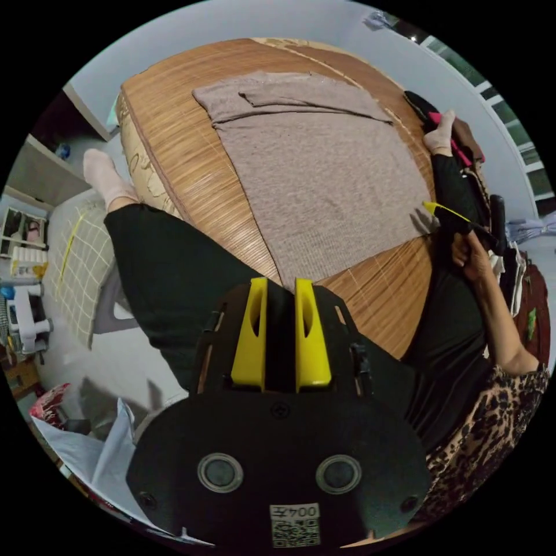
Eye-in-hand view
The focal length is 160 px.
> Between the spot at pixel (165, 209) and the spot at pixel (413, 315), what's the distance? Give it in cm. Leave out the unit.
63.9
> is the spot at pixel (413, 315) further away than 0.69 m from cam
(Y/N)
N
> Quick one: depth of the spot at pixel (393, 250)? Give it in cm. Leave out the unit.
32.7
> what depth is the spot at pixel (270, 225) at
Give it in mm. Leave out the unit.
269
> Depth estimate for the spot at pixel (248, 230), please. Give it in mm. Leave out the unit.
267
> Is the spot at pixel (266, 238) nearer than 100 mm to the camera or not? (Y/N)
N
